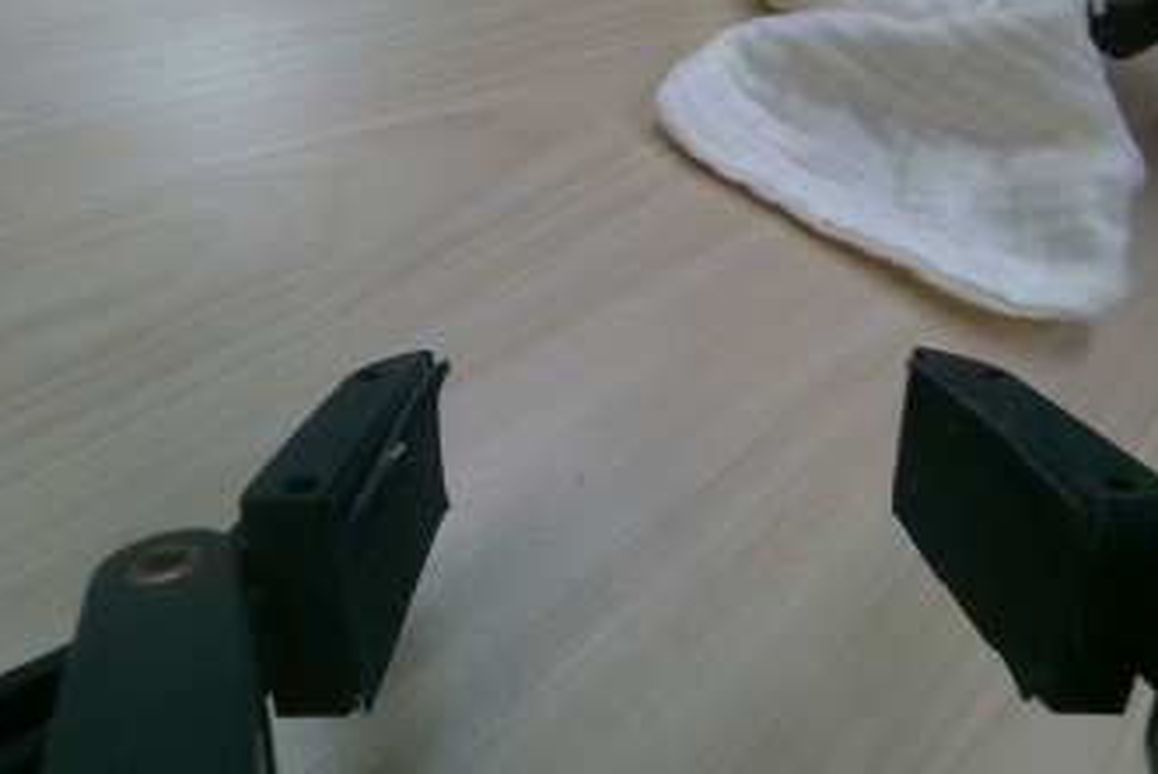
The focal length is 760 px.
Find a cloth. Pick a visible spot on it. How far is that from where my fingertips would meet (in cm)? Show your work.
Where the fingertips would meet: at (663, 404), depth: about 11.4 cm
Cloth: at (921, 145), depth: about 22.6 cm
Ahead = object depth - fingertip depth = 22.6 - 11.4 = 11.2 cm
Right of the fingertips: about 8.7 cm
Down from the fingertips: about -7.0 cm
Total distance = sqrt(ahead^2 + right^2 + down^2) = sqrt(11.2^2 + 8.7^2 + (-7.0)^2) = 15.8 cm
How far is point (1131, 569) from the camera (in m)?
0.067
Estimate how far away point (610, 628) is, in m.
0.133
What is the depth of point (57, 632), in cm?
11.4
